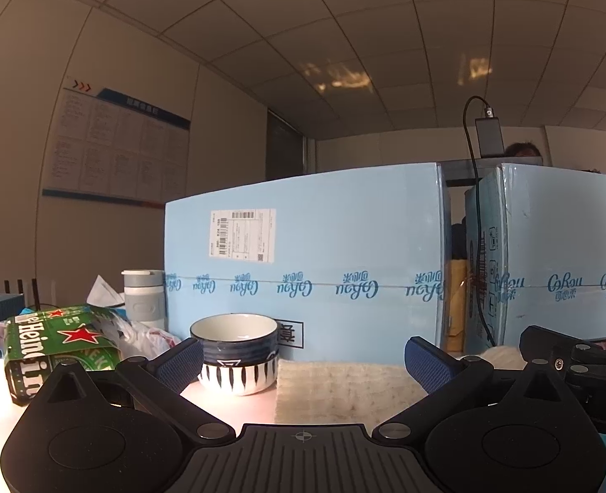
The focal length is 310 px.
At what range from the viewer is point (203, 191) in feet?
7.890

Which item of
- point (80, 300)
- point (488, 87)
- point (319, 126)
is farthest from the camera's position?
point (319, 126)

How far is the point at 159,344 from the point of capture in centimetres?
43.5

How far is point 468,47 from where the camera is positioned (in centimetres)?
189.8

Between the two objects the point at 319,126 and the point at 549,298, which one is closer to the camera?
the point at 549,298

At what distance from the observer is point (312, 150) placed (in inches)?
168.69

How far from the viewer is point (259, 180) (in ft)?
10.305

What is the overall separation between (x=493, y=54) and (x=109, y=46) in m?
2.942

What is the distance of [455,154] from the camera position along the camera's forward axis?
138.11 inches

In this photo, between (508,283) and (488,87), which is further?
(488,87)

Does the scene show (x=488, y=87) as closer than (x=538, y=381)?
No

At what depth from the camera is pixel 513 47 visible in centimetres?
171.1

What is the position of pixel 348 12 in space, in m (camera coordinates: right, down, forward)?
(0.318, -1.664, 1.728)

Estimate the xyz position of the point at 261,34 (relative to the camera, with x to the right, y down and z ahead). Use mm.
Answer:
(-324, -1651, 1996)

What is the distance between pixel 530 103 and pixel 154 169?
3.734 metres

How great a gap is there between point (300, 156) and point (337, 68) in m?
1.626

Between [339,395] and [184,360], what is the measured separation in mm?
173

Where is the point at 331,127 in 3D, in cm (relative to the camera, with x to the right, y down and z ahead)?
(36.4, -155.8, 386.9)

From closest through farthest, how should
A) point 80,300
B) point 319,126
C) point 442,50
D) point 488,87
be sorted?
1. point 80,300
2. point 442,50
3. point 488,87
4. point 319,126

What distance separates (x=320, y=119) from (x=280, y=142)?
0.585 metres

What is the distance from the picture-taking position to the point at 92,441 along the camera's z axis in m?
0.045

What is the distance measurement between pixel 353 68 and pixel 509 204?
8.931 ft

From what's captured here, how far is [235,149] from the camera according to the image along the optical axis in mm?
2775
